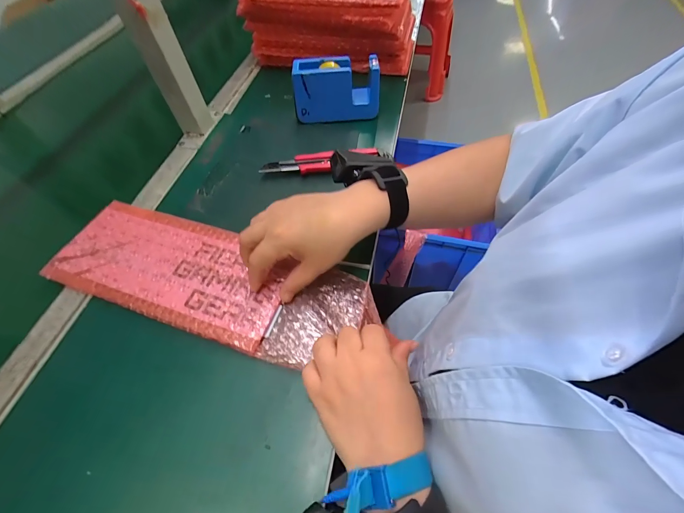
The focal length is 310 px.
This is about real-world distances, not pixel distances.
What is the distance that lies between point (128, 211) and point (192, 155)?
0.419 ft

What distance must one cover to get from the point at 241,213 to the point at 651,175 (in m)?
0.394

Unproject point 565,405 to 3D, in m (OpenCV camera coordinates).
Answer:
(0.112, 0.074, 0.157)

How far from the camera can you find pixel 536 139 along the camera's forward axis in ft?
1.009

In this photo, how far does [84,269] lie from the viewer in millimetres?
357

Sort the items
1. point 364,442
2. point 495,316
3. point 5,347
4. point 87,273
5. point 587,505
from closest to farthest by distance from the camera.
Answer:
point 587,505
point 495,316
point 364,442
point 87,273
point 5,347

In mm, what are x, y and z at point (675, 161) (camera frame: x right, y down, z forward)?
(174, -50, 164)

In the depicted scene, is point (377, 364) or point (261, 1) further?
point (261, 1)

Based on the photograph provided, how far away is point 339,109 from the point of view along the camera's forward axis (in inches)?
19.22

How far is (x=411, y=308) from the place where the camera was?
1.872 ft

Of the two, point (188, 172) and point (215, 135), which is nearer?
point (188, 172)

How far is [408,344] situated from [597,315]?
16.6 cm

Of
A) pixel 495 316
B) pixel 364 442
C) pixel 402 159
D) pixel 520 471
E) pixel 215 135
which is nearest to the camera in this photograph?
pixel 520 471

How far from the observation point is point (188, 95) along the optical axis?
0.461 metres

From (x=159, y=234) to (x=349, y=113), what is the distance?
1.074 ft

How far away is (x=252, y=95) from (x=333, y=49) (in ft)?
0.559

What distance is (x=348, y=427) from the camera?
0.237 m

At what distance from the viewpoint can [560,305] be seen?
182mm

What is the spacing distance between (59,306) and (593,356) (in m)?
0.478

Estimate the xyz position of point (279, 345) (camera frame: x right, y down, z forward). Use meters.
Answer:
(-0.061, 0.088, 0.308)

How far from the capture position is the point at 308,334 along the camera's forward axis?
315 mm

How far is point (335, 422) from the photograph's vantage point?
24.3cm
